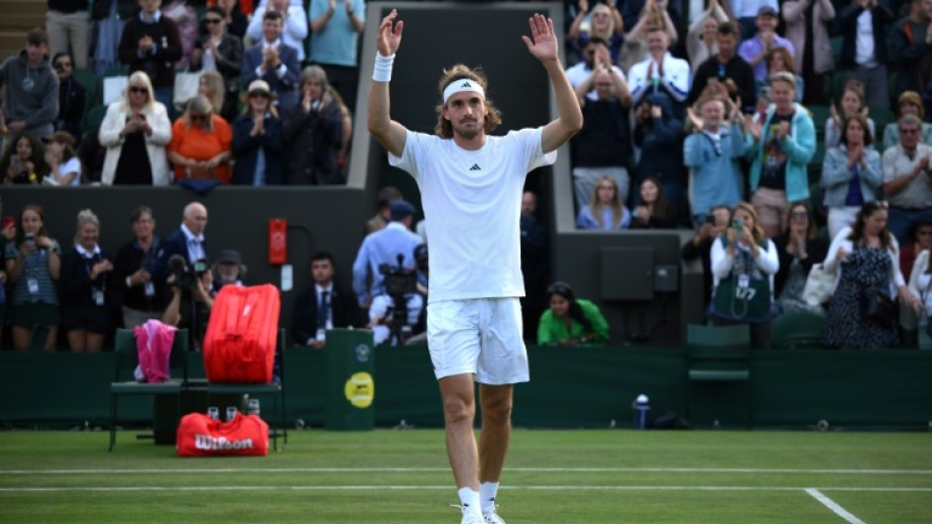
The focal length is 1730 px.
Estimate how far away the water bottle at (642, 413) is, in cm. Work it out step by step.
Endpoints: (640, 393), (643, 429)
Physical size ≈ 36.9 cm
Size in pixels = √((643 - 640)² + (429 - 393)²) = 36 px
Distance from the camera = focal length × physical size / size in pixels = 1730 × 36.9 / 36 = 1773.2 cm
